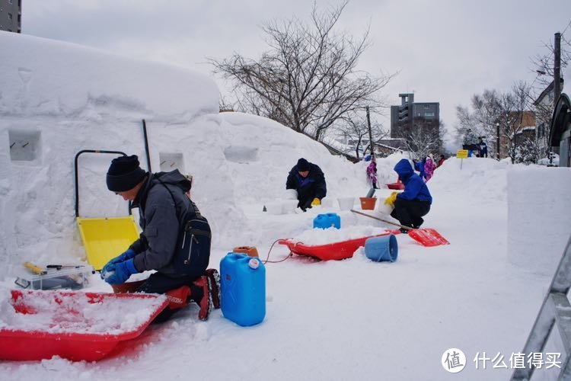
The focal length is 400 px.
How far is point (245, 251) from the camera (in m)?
3.834
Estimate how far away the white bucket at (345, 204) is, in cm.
663.3
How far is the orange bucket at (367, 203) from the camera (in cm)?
690.2
